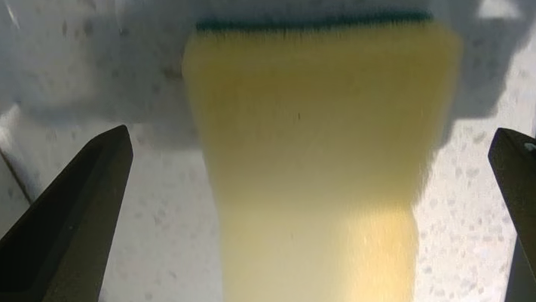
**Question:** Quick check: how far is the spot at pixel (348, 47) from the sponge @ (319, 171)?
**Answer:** 3.2 cm

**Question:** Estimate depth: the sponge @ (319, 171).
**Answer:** 12.4 cm

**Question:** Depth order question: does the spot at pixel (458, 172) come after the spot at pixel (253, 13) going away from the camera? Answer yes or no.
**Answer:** Yes

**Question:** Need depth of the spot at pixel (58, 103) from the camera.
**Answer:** 13.5 cm

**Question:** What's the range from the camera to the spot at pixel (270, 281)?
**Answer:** 14.4 cm

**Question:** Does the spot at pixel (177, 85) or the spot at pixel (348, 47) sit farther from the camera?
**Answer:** The spot at pixel (177, 85)

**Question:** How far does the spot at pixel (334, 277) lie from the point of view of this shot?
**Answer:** 14.4 cm

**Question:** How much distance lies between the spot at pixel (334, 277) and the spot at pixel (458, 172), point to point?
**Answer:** 5.0 cm

